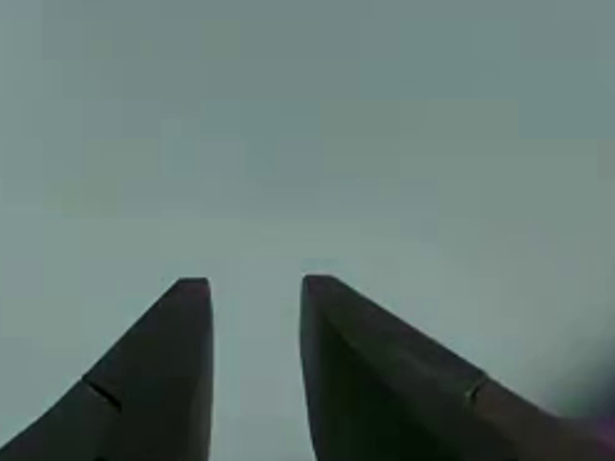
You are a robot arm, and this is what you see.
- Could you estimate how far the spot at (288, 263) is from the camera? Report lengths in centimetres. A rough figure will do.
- 18 cm
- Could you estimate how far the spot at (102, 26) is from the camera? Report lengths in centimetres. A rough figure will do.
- 17 cm
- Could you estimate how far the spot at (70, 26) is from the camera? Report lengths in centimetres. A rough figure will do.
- 17 cm
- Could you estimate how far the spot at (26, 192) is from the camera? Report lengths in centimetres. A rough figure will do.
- 18 cm
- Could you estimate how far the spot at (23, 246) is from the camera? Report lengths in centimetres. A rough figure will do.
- 19 cm
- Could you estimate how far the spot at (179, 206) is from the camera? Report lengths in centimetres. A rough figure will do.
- 18 cm
